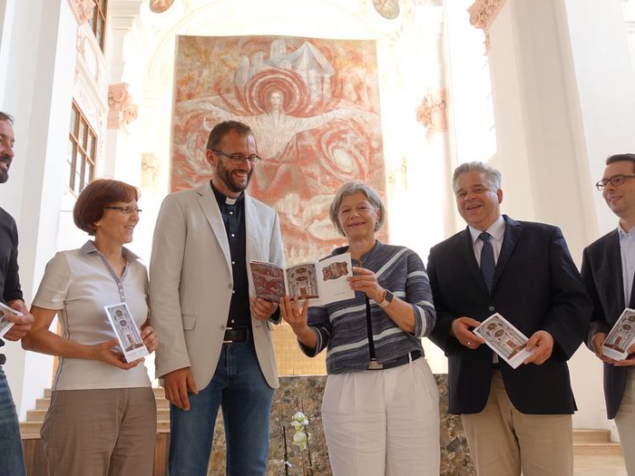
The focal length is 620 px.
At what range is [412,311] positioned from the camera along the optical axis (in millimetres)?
2673

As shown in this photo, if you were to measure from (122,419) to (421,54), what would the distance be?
48.3ft

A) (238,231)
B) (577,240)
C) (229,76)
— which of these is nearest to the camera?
(238,231)

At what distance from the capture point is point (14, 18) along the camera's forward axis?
8395mm

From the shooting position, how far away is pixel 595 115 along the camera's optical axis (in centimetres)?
825

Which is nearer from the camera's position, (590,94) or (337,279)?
(337,279)

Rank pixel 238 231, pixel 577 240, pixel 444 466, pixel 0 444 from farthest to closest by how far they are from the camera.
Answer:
pixel 577 240 → pixel 444 466 → pixel 238 231 → pixel 0 444

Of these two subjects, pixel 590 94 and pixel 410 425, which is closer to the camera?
pixel 410 425

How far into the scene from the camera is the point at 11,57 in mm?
8245

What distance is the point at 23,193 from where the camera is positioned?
8.08 meters

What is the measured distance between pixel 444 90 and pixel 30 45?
926cm

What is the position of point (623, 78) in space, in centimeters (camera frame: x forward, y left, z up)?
(837, -400, 210)

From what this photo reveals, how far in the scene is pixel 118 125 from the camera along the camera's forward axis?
13.9m

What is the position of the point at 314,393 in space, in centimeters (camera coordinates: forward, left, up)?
(403, 2, -101)

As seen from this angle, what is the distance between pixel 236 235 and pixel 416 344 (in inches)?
37.8

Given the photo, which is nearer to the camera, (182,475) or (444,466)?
(182,475)

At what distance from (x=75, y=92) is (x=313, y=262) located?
398 inches

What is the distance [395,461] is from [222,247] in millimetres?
1165

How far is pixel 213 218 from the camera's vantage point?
9.30 ft

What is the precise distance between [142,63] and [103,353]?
1560cm

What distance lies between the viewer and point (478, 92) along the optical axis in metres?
14.0

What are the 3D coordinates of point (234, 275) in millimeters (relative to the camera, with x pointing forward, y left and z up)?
(2816, 380, -169)

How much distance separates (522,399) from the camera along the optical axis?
2.84 m
